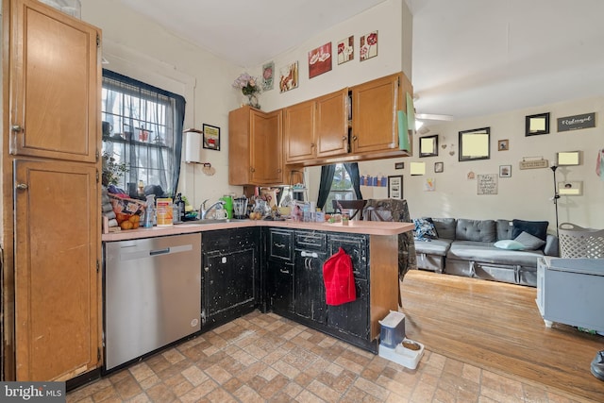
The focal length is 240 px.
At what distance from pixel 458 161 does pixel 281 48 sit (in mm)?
4054

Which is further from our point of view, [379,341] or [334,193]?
[334,193]

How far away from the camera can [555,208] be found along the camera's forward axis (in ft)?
13.4

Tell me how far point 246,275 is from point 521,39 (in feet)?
12.3

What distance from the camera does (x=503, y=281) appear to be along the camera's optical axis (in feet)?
11.7

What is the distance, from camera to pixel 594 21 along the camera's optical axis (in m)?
2.30

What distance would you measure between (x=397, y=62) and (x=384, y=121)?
1.71 ft

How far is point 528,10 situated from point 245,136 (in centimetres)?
297

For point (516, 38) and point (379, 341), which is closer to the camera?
point (379, 341)

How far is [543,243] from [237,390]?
4657 millimetres

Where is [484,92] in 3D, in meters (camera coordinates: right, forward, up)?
(2.83, 3.79, 1.68)

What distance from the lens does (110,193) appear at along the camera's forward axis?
1.78 m

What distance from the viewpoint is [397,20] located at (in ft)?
7.07

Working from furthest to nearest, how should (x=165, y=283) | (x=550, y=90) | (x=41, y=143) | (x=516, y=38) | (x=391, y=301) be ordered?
(x=550, y=90) → (x=516, y=38) → (x=391, y=301) → (x=165, y=283) → (x=41, y=143)

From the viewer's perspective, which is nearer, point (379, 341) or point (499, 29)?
point (379, 341)

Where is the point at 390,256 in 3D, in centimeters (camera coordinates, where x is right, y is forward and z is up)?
(76, 212, -47)

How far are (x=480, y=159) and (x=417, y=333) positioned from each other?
3.99 meters

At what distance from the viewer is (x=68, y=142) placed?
1414 mm

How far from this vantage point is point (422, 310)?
2.68 m

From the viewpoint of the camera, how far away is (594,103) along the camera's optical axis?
382 centimetres

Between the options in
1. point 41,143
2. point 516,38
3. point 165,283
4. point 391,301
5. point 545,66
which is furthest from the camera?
point 545,66

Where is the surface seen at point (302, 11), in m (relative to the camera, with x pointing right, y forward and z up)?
(0.00, 2.35, 1.82)

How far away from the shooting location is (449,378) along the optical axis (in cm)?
159
